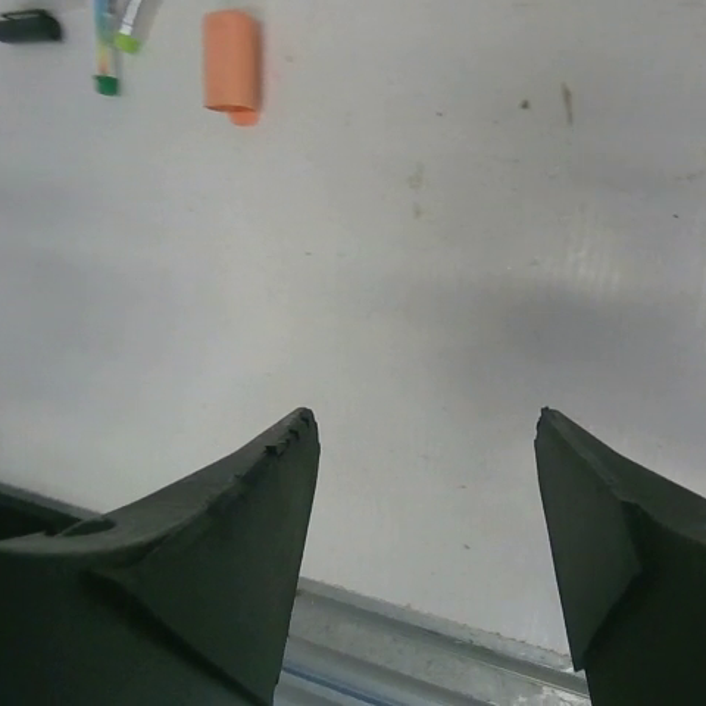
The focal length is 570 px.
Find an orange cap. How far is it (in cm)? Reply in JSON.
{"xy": [230, 30], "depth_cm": 24.5}
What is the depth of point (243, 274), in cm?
28.2
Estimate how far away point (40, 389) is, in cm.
34.8
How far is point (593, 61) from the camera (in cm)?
21.2
